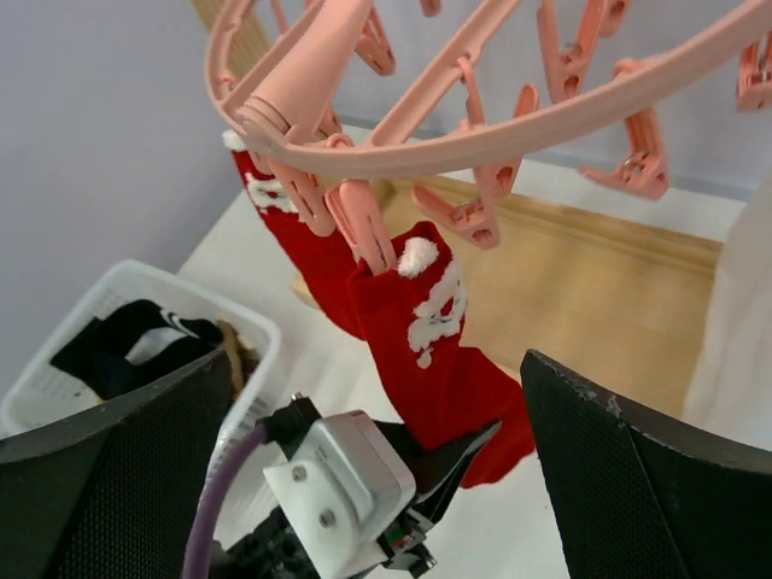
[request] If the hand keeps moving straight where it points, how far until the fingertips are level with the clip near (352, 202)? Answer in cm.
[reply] Estimated 8 centimeters.
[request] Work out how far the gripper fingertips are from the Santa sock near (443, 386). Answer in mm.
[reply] Looks like 125 millimeters.
